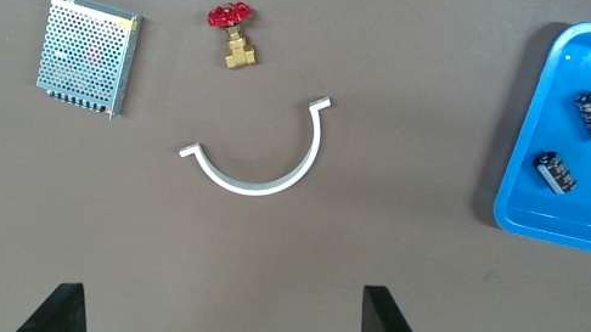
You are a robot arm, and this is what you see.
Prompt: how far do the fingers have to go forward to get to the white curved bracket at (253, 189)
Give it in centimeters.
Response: 44.0 cm

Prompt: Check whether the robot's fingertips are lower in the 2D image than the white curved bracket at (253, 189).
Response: yes

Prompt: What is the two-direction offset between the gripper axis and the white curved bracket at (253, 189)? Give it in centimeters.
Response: right: 1.0 cm, down: 4.9 cm

